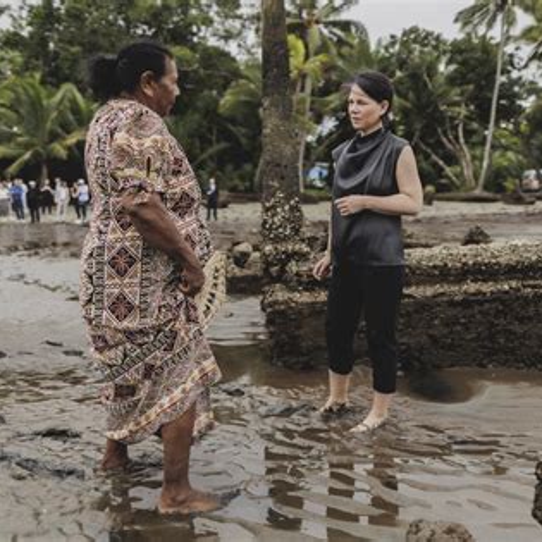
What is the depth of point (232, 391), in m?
4.81
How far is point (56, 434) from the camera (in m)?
3.95
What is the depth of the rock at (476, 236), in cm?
1006.2
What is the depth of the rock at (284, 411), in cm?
430.1
